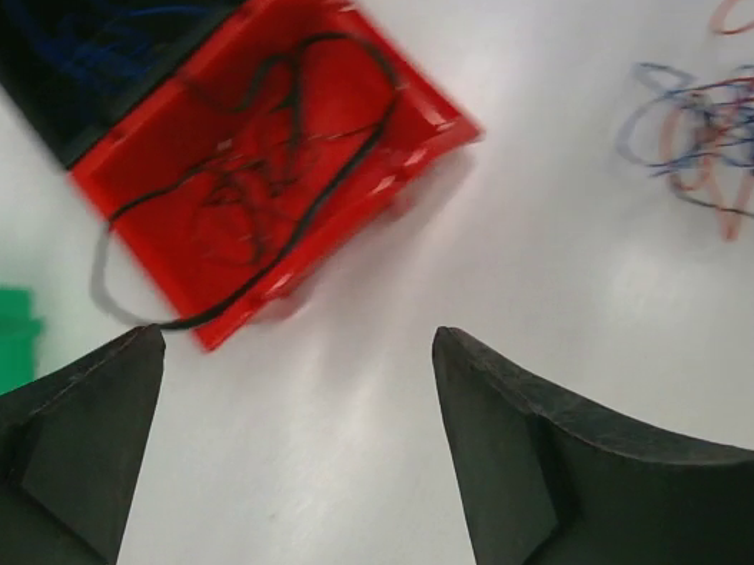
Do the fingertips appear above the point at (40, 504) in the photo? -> Yes.
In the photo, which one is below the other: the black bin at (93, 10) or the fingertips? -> The fingertips.
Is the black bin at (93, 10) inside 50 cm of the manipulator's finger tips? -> Yes.
